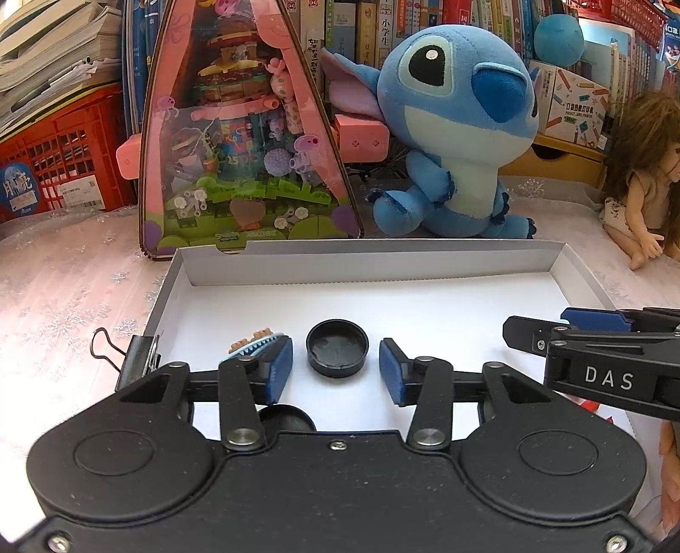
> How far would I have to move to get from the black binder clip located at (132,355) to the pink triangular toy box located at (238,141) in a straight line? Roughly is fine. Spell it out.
One hundred fifty-eight millimetres.
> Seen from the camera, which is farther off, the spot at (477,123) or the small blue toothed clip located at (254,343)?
The spot at (477,123).
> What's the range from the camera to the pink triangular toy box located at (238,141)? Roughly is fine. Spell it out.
Two hundred six millimetres.
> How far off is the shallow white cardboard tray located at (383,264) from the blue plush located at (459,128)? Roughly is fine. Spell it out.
One hundred thirteen millimetres.
